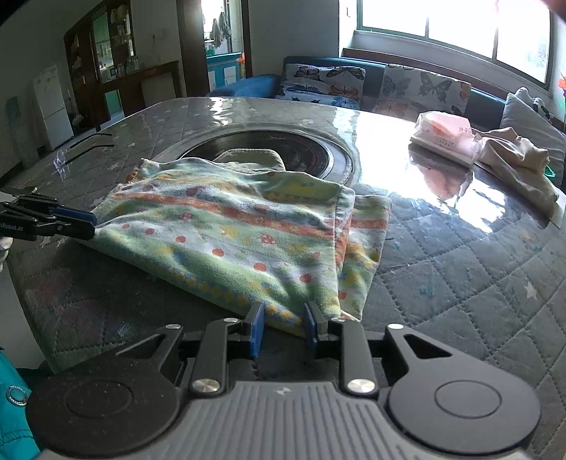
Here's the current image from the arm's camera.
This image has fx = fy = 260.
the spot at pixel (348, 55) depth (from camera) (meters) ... 1.79
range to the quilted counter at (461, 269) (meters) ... 0.20
